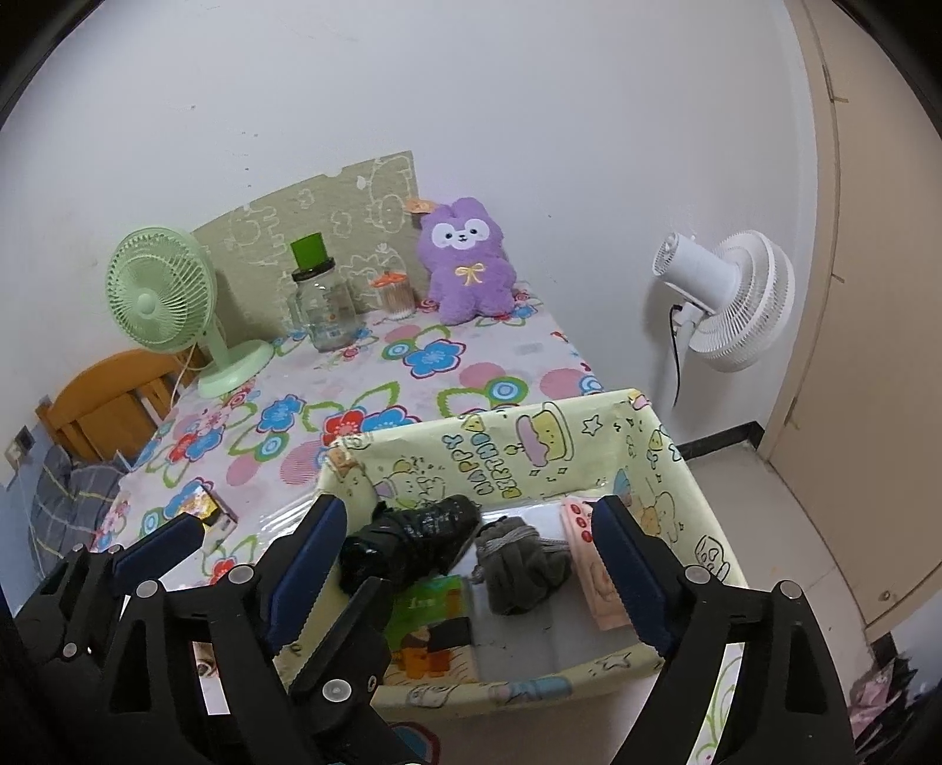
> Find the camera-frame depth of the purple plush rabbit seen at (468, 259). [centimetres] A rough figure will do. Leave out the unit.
51
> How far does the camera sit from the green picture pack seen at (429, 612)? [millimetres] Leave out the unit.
181
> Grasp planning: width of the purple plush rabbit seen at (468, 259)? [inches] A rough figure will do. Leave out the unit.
5
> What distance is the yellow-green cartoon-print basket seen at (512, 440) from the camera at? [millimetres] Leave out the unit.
217
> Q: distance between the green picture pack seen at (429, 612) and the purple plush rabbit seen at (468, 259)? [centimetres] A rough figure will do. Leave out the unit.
47
